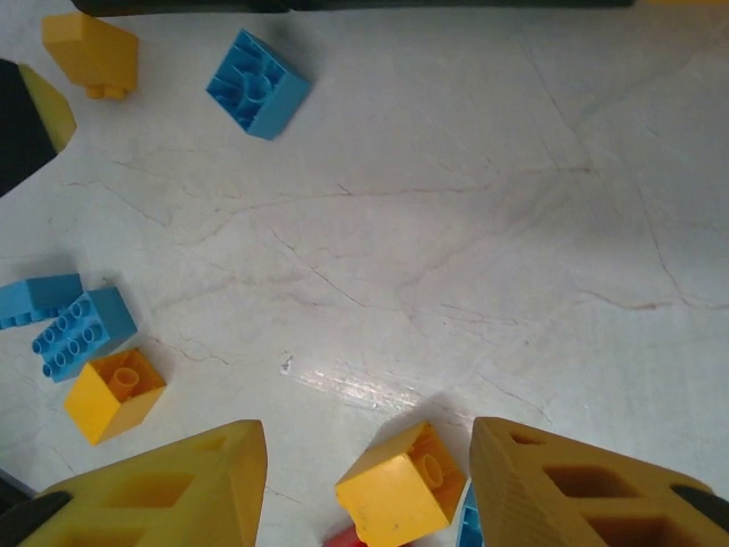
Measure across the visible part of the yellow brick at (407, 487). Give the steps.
True span ≈ 4.9 cm
Edges: (352, 519), (454, 461)
Apparent span = √((454 − 352)² + (519 − 461)²) = 117 px
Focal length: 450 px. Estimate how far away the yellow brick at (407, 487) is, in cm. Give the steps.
Depth = focal length × true span ÷ apparent span = 450 × 4.9 ÷ 117 = 18.8 cm
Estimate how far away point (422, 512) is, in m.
0.169
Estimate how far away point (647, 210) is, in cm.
15.6
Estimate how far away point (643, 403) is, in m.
0.163
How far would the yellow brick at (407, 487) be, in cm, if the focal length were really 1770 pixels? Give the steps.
Depth = focal length × true span ÷ apparent span = 1770 × 4.9 ÷ 117 = 74.1 cm
